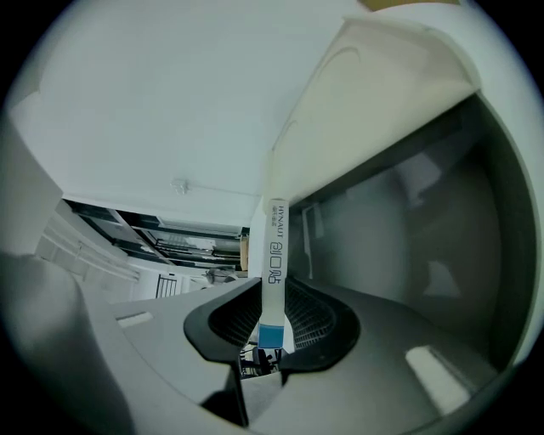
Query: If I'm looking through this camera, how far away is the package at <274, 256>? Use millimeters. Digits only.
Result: 108
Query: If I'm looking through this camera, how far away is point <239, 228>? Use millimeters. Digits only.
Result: 1837
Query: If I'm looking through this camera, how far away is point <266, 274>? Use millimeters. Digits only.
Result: 104
